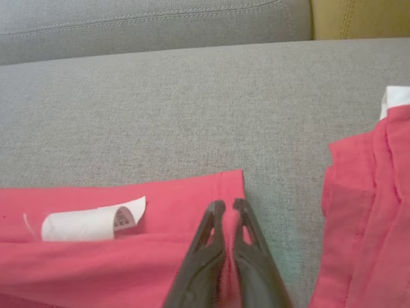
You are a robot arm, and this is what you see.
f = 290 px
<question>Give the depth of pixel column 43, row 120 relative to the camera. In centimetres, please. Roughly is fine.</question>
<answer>26</answer>
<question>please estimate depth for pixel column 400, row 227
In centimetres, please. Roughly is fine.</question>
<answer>10</answer>
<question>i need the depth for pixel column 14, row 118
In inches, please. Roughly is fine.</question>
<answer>11</answer>
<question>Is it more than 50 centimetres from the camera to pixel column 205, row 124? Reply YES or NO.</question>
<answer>NO.</answer>
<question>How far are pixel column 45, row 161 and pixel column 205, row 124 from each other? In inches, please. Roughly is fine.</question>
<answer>5</answer>
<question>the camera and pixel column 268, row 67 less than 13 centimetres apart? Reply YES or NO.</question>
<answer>NO.</answer>
